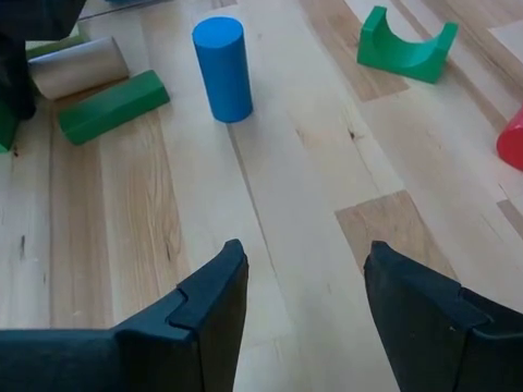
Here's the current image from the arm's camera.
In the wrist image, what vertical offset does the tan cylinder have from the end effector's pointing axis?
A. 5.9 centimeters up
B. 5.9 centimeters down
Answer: A
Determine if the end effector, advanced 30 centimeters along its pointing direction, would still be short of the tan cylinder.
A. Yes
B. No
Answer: B
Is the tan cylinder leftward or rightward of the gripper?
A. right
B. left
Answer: B
